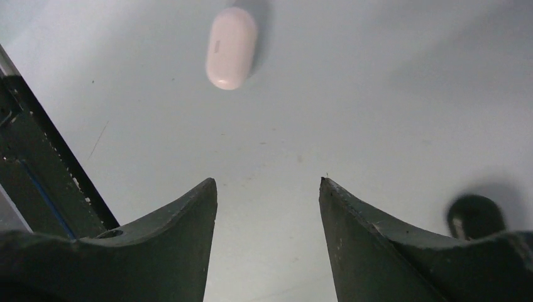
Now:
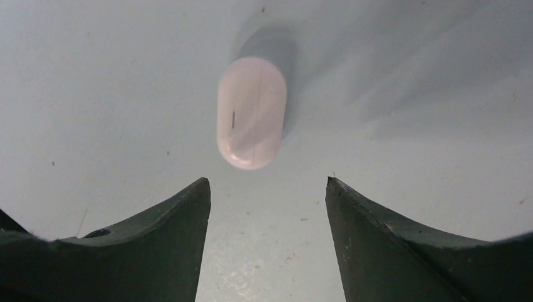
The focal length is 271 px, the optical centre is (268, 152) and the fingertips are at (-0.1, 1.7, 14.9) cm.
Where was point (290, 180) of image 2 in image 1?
[255, 103]
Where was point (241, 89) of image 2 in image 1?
[226, 26]
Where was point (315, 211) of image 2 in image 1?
[272, 135]
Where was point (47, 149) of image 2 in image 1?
[90, 68]
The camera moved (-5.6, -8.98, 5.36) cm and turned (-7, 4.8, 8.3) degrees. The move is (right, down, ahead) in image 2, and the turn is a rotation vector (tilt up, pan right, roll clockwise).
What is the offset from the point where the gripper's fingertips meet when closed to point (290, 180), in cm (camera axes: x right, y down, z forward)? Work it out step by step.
Match in image 1: (255, 103)
Lens distortion: small
With the camera's turn undone = (255, 103) rotated by (7, -4.8, -8.3) degrees = (222, 72)
Shift in y = 72 − 180 = -108 px
Pixels from centre = 72 − 152 = -80 px
Depth = (focal length × move down − pixels from centre × move ahead) ÷ shift = (271 × (-8.98) − (-80) × 5.36) ÷ (-108) = (-2433.58 − (-428.8)) ÷ (-108) = -2004.78 ÷ (-108) = 18.6 cm
Right of the camera = (x − centre x) × depth ÷ focal length = (290 − 268) × 18.6 ÷ 271 = 1.5 cm
Down from the camera = (y − centre y) × depth ÷ focal length = (180 − 152) × 18.6 ÷ 271 = 1.9 cm
From the fingertips = (right, down, depth) − fingertips = (1.5, 1.9, 18.6) − (-0.1, 1.7, 14.9) = (1.6, 0.2, 3.7) cm
Would the fingertips close on that exact spot? no
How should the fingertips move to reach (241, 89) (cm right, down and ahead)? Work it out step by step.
Match in image 1: (226, 26)
Lens distortion: small
With the camera's turn undone = (226, 26) rotated by (7, -4.8, -8.3) degrees = (177, -10)
Shift in y = -10 − 89 = -99 px
Pixels from centre = -10 − 152 = -162 px
Depth = (focal length × move down − pixels from centre × move ahead) ÷ shift = (271 × (-8.98) − (-162) × 5.36) ÷ (-99) = (-2433.58 − (-868.32)) ÷ (-99) = -1565.26 ÷ (-99) = 15.8 cm
Right of the camera = (x − centre x) × depth ÷ focal length = (241 − 268) × 15.8 ÷ 271 = -1.6 cm
Down from the camera = (y − centre y) × depth ÷ focal length = (89 − 152) × 15.8 ÷ 271 = -3.7 cm
From the fingertips = (right, down, depth) − fingertips = (-1.6, -3.7, 15.8) − (-0.1, 1.7, 14.9) = (-1.5, -5.4, 0.9) cm
Would the fingertips close on that exact spot? no
